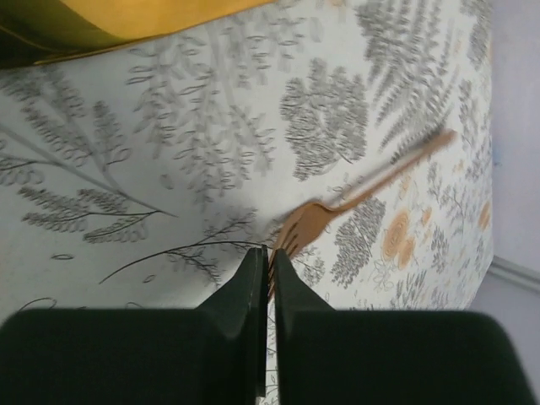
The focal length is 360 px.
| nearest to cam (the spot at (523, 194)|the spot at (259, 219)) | The spot at (259, 219). |
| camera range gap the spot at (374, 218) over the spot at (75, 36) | 15.2 centimetres. |
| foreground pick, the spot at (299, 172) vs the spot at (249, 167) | The spot at (249, 167). |
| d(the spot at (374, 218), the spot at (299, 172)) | 9.4 centimetres. |
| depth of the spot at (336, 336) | 3.2 centimetres. |
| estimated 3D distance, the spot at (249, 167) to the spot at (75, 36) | 7.2 centimetres. |
